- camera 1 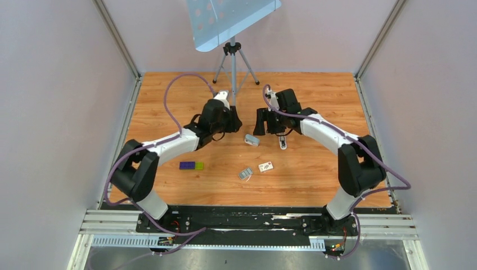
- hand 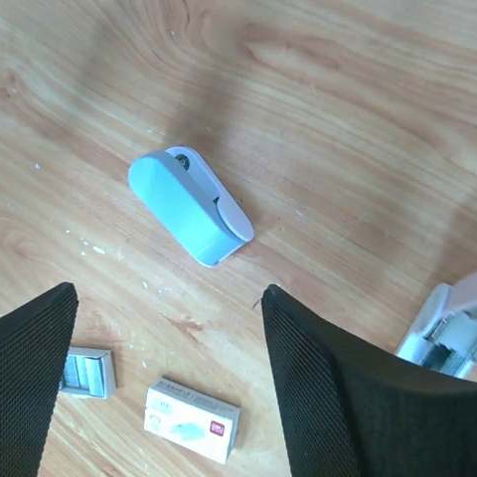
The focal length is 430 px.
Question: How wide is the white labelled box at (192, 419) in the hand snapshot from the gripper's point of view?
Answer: Approximately 3.4 cm.

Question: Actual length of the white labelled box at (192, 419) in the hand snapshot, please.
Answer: close to 5.7 cm

